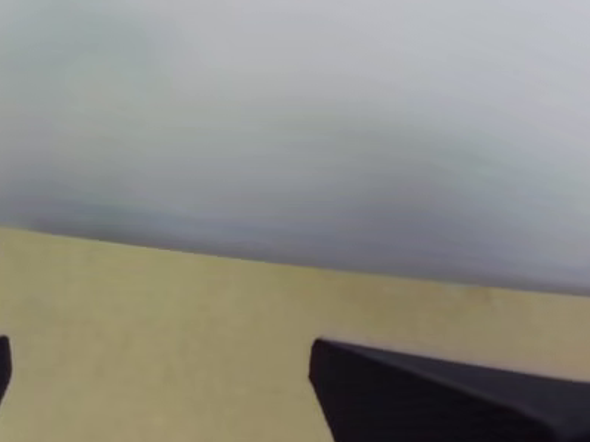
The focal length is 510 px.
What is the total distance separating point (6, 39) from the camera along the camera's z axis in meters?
0.382

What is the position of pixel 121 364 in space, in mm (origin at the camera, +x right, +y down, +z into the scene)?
(-157, 135, 443)

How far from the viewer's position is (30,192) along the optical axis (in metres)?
0.545

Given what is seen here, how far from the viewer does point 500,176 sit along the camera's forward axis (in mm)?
605

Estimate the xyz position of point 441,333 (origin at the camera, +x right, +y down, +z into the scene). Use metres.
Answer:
(0.175, 0.126, 0.568)

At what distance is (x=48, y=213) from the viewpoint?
0.574 meters

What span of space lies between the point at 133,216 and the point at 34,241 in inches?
5.36

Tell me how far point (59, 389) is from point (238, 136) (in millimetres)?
306

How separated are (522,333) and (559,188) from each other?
0.640 feet

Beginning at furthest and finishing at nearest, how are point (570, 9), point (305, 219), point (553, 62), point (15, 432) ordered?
point (305, 219) → point (553, 62) → point (570, 9) → point (15, 432)

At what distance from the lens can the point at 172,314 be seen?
490 millimetres

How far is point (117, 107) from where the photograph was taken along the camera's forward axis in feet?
1.540

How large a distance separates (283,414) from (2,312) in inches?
11.51

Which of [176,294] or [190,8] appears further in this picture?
[176,294]

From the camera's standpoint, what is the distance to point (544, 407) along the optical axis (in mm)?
57

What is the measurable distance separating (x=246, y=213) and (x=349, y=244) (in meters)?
0.153

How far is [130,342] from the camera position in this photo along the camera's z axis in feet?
1.505

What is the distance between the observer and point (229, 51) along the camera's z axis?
0.439 meters

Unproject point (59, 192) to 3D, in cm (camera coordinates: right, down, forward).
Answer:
(-27.3, -3.4, 55.1)

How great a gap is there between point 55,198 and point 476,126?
0.494 meters

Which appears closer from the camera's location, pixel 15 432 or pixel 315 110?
pixel 15 432

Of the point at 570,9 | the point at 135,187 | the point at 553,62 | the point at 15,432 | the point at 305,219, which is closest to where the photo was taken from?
the point at 15,432

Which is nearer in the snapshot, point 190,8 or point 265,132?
point 190,8
